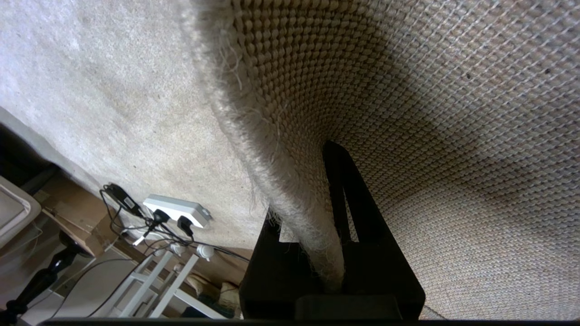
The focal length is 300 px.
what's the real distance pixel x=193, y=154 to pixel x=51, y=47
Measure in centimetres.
23.8 centimetres.
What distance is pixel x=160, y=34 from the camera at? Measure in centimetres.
29.5 centimetres.
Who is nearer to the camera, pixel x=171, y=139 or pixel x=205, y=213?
Pixel x=171, y=139.
